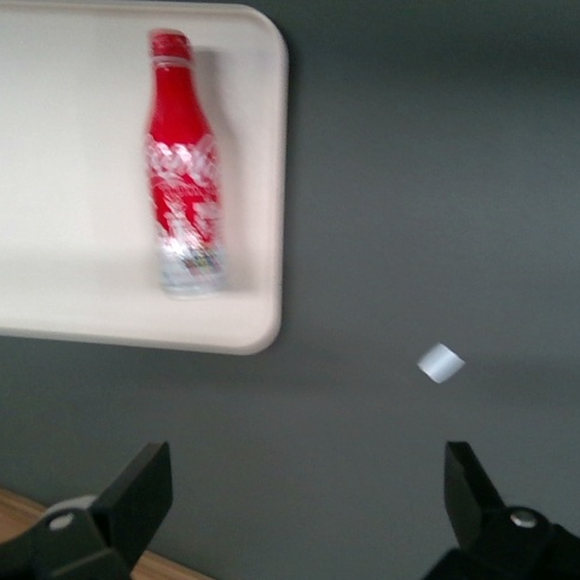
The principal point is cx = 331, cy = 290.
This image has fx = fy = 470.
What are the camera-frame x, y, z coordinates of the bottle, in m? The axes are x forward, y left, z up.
(0.321, 0.101, 0.089)
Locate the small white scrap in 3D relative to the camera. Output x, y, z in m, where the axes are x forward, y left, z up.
(0.394, -0.092, -0.061)
